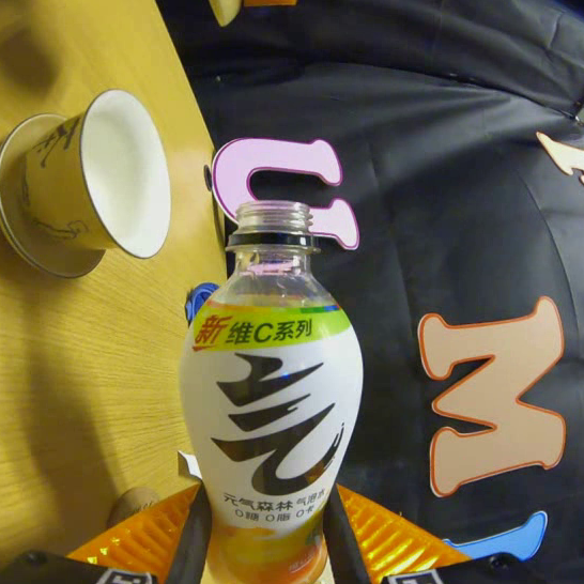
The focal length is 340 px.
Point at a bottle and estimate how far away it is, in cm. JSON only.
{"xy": [273, 349], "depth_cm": 8.9}
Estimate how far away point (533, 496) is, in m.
0.463
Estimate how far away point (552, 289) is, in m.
0.556
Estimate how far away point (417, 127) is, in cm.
53.5
